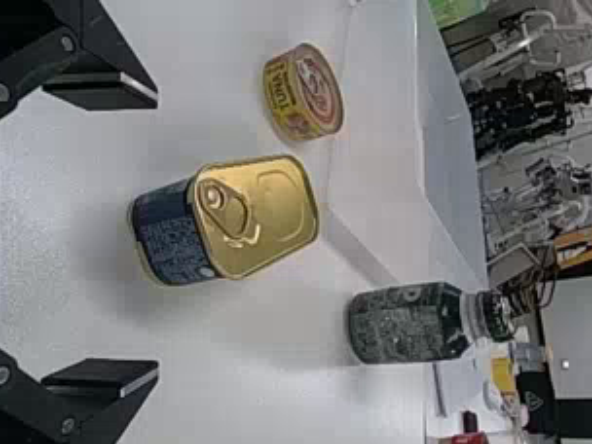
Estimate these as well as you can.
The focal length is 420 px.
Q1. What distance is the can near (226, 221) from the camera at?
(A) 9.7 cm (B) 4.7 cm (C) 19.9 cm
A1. (C) 19.9 cm

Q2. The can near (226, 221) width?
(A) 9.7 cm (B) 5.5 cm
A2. (B) 5.5 cm

